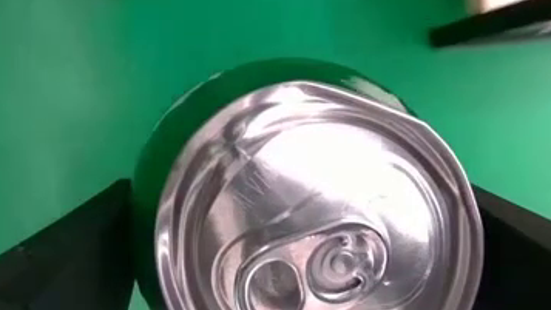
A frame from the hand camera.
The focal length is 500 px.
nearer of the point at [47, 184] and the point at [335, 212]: point at [335, 212]
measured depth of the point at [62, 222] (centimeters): 8.2
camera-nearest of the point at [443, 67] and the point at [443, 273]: point at [443, 273]
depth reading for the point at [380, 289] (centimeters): 8.2
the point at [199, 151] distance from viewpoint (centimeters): 7.7
